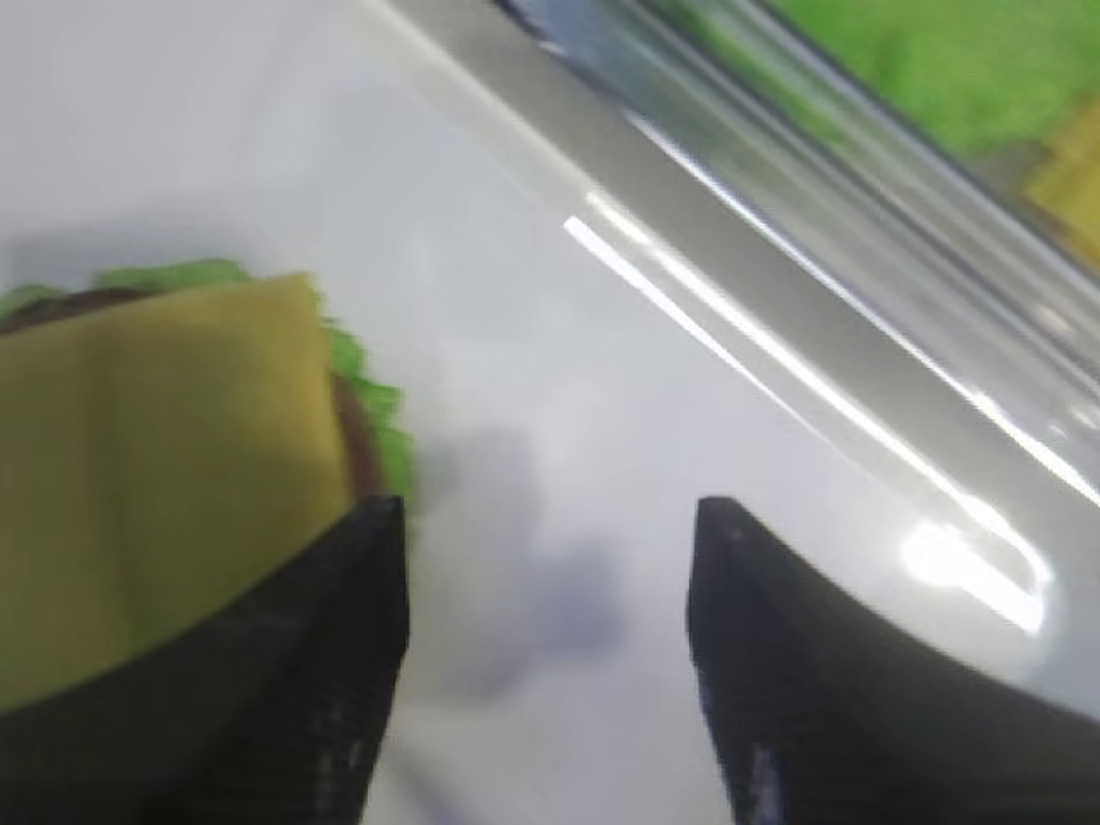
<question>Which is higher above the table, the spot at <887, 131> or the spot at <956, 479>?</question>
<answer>The spot at <887, 131>.</answer>
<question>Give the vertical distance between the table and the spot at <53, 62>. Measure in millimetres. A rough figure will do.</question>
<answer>0mm.</answer>
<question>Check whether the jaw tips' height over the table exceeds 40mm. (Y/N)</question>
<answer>Y.</answer>
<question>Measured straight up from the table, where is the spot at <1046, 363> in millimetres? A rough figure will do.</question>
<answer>31mm.</answer>
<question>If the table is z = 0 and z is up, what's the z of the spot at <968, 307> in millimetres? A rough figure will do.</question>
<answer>32mm.</answer>
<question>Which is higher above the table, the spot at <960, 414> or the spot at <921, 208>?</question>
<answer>The spot at <921, 208>.</answer>
